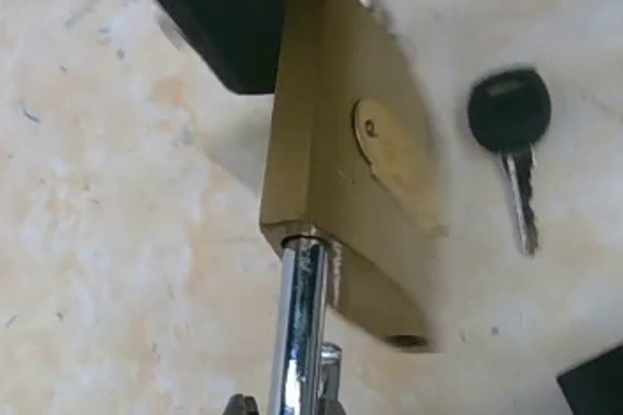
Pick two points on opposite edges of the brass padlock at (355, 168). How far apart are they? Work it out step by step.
True span ≈ 5.7 cm
Edge pixels: (342, 313), (371, 13)
Span in the image = √((371 − 342)² + (313 − 13)²) = 301 px
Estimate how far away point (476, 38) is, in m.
0.269
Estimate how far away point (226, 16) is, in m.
0.145
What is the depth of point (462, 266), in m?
0.256
